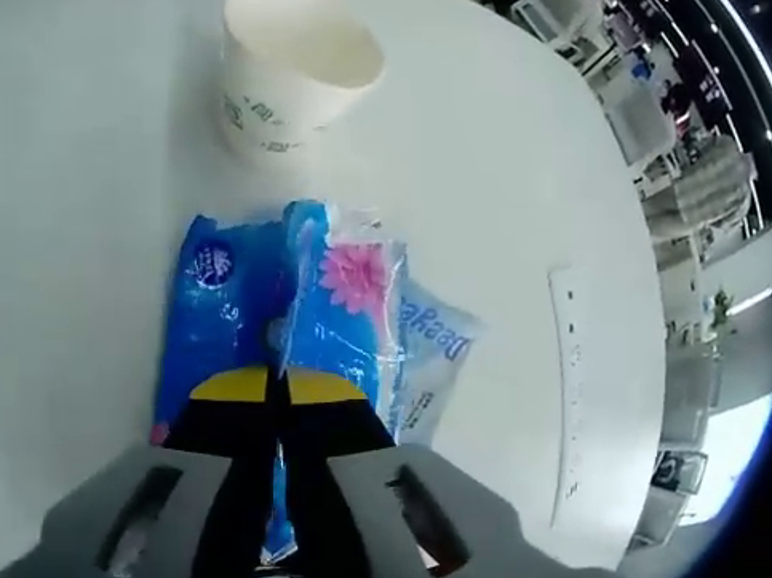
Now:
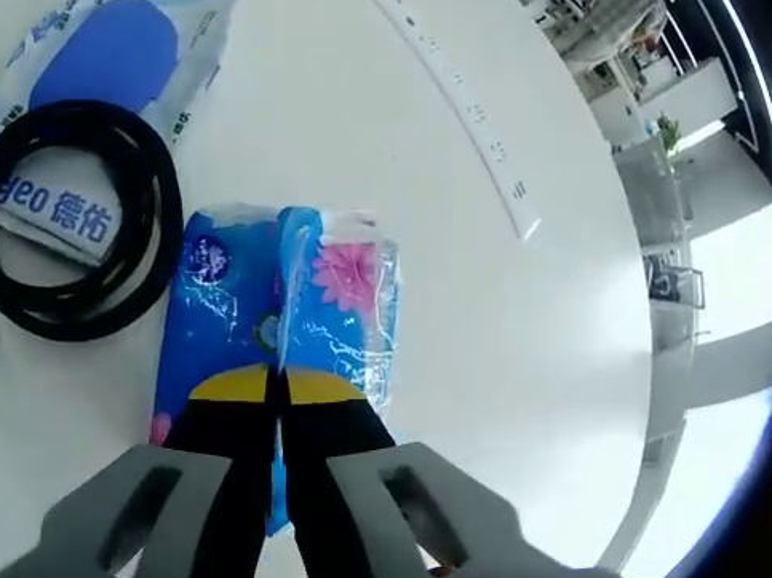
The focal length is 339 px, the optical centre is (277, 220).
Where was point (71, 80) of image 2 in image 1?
hidden
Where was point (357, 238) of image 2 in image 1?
moved
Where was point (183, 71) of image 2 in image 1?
hidden
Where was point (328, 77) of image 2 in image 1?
[488, 441]
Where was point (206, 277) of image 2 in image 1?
moved
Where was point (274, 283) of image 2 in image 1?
moved
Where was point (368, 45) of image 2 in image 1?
[531, 383]
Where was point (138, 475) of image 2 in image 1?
on the gripper
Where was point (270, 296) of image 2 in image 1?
moved
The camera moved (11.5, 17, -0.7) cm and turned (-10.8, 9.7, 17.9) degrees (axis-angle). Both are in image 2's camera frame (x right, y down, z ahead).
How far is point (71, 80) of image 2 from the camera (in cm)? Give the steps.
Match in image 1: hidden, so can't triangulate
Depth ≈ 14.7 cm
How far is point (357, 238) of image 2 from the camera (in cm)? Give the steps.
Match in image 1: it moved, so can't triangulate
Depth ≈ 13.6 cm
